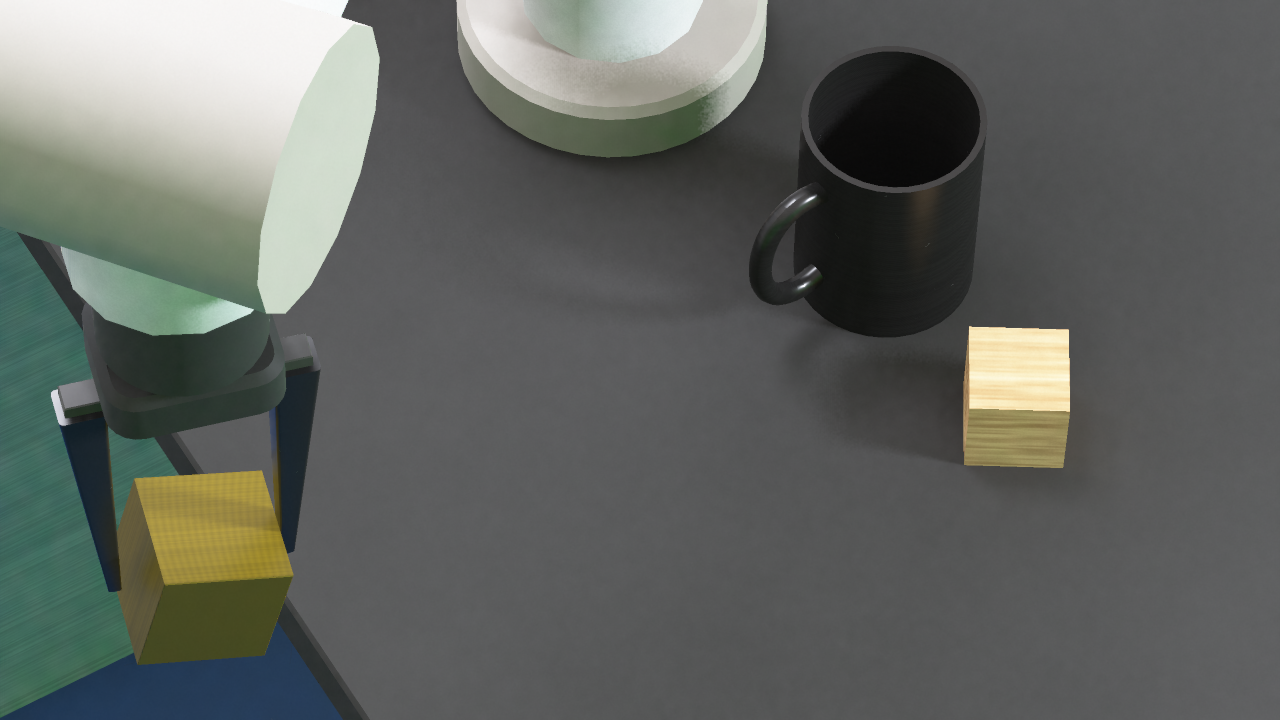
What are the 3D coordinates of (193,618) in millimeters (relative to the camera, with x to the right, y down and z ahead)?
(-170, 99, 2171)

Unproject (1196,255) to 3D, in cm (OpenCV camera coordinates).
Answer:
(24.5, -4.6, 250.6)

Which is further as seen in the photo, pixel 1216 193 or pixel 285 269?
pixel 1216 193

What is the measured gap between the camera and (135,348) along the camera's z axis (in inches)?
79.96

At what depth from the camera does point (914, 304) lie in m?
2.462

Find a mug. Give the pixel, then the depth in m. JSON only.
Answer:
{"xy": [866, 227], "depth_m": 2.417}

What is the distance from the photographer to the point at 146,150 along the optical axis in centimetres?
192.1

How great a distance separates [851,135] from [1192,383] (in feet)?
0.600

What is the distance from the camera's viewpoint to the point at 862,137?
2.485 m

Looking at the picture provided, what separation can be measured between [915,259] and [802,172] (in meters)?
0.061

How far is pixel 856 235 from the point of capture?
7.951 ft

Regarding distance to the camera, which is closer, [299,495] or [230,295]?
[230,295]

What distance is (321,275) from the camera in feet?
8.187

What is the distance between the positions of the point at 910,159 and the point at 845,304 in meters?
0.077

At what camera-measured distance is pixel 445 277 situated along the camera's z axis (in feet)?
8.187

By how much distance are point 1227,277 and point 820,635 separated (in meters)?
0.261

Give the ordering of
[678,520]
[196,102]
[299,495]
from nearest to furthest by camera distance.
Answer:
[196,102] → [299,495] → [678,520]

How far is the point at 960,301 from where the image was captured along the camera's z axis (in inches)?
97.94
